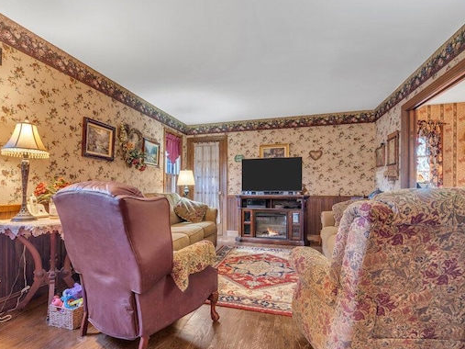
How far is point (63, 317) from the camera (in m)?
1.946
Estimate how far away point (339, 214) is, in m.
3.164
